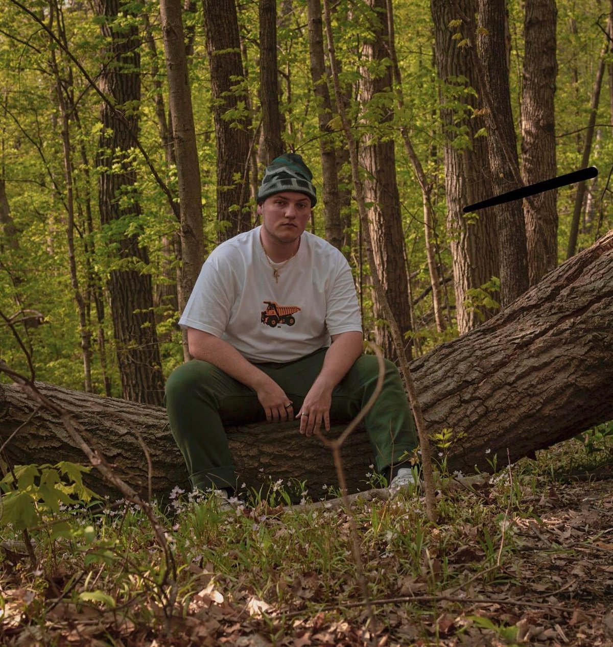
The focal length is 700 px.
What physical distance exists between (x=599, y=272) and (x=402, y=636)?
259cm

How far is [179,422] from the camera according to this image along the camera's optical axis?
3.83 meters

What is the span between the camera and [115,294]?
1075cm

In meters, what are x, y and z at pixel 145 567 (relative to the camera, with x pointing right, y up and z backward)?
(-0.57, -0.87, -2.49)

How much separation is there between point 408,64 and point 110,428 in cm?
1400

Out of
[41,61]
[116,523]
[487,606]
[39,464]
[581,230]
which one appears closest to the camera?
[487,606]

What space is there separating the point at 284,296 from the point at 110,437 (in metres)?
1.32

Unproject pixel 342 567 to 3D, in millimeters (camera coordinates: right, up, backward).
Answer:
(137, -943, -2699)

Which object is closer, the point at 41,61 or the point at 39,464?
the point at 39,464

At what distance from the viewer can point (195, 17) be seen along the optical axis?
9117mm

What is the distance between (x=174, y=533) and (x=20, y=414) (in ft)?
4.80

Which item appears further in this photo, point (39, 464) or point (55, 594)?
point (39, 464)

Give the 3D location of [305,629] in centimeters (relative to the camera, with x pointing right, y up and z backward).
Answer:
(0, -102, -233)

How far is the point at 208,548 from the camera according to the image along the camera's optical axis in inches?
116

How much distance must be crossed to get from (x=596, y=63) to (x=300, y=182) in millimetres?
25721

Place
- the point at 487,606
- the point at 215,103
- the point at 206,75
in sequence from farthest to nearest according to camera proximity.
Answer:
the point at 206,75
the point at 215,103
the point at 487,606

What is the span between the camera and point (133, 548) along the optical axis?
3.12 metres

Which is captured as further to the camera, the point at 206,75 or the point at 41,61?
the point at 206,75

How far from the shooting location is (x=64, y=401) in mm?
4309

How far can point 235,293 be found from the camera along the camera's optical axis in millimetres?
4113

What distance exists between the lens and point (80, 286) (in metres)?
13.9

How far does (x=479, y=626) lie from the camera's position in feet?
7.38

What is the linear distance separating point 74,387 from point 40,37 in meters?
7.81
